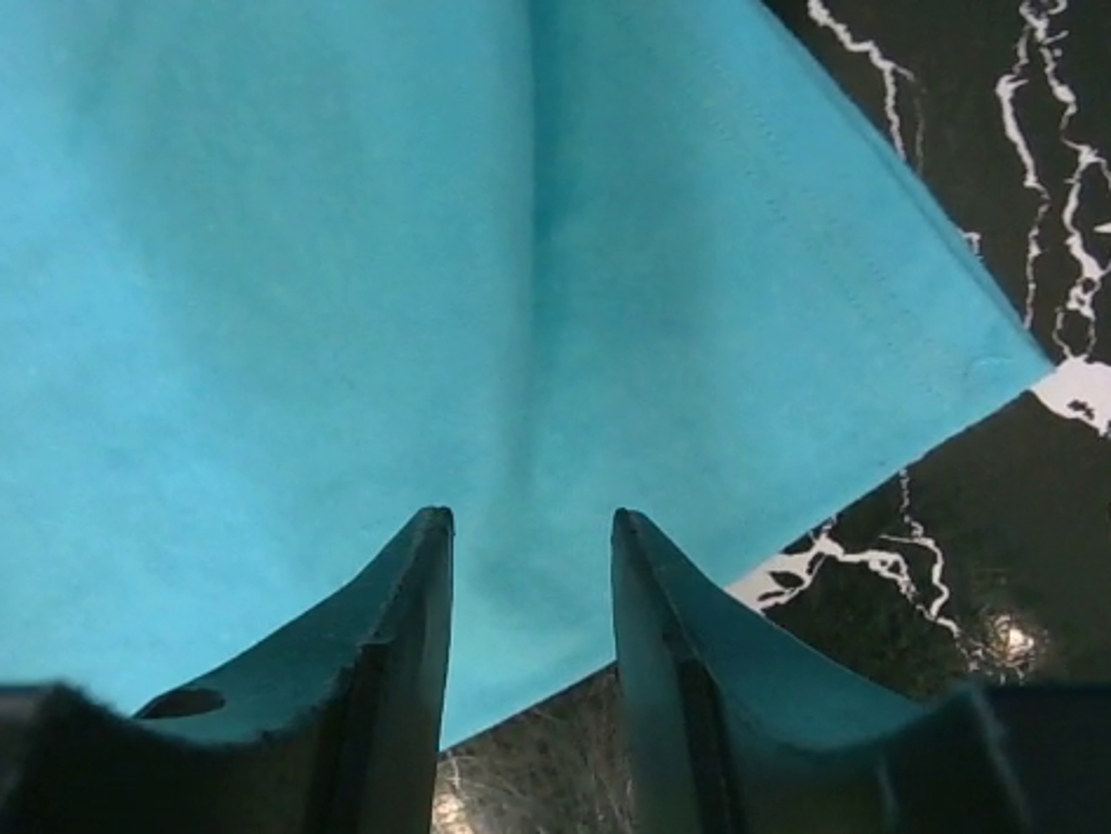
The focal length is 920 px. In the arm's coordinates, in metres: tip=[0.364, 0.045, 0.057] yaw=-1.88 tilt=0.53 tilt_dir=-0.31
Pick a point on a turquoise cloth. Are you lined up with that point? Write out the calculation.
Turquoise cloth: pixel (257, 198)
Where the gripper would land: (532, 432)
Offset right in the picture ≈ -0.052 m
Offset up in the picture ≈ 0.048 m
Picture right, in the arm's axes = (cos(yaw), sin(yaw)) = (cos(-1.88), sin(-1.88)) = (-0.304, -0.953)
Picture up, in the arm's axes = (-sin(yaw), cos(yaw)) = (0.953, -0.304)
Move = offset right × picture right + offset up × picture up = -0.052 × (-0.304, -0.953) + 0.048 × (0.953, -0.304) = (0.062, 0.035) m
Target = tip + move = (0.364, 0.045) + (0.062, 0.035) = (0.426, 0.080) m
Distance to move = √(0.062² + 0.035²) = 0.071 m
Lined up (within 0.02 m)? 0.071 ≥ 0.02, so no
